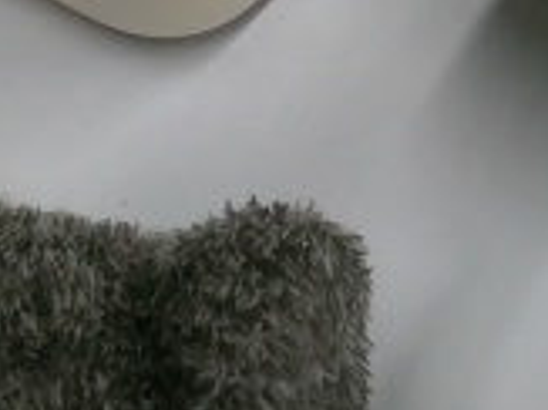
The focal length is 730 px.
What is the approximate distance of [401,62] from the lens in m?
0.20

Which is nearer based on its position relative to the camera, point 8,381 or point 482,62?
point 8,381

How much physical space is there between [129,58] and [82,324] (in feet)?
0.28

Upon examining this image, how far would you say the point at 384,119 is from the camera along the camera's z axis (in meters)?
0.20

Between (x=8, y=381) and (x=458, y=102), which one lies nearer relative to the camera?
(x=8, y=381)

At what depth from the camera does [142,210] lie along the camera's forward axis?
0.17 metres

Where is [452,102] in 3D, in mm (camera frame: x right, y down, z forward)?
(47, -27, 199)

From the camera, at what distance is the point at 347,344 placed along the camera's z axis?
144mm

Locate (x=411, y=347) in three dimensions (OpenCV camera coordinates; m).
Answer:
(0.030, 0.032, 0.164)

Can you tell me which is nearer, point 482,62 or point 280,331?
point 280,331

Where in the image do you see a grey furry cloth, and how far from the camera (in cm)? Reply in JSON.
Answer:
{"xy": [132, 404], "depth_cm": 13.8}

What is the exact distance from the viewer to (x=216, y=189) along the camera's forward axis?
0.18m

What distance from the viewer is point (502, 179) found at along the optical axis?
0.618ft

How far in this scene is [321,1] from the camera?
0.21 metres

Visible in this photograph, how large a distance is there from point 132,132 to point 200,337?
0.08m

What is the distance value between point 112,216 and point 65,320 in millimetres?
41

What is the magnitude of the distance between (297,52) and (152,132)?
47 millimetres

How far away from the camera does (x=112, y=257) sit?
0.14 m
